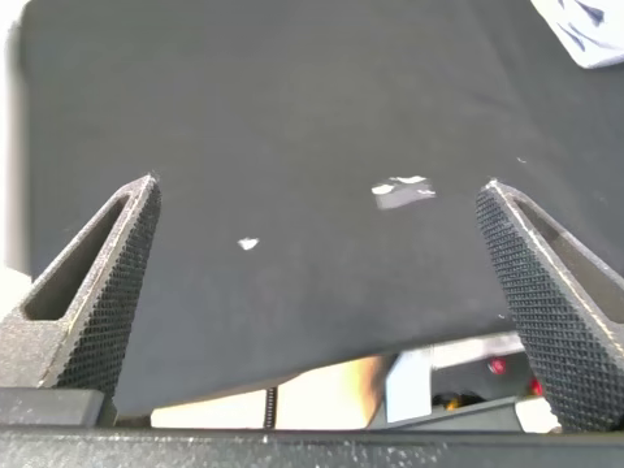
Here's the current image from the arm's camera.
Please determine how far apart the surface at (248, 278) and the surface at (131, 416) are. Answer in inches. roughly 6.9 inches
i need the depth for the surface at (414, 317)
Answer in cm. roughly 42.0 centimeters
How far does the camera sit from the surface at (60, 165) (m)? roughly 0.505 meters
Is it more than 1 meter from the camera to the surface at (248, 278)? no
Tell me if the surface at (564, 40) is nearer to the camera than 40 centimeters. no
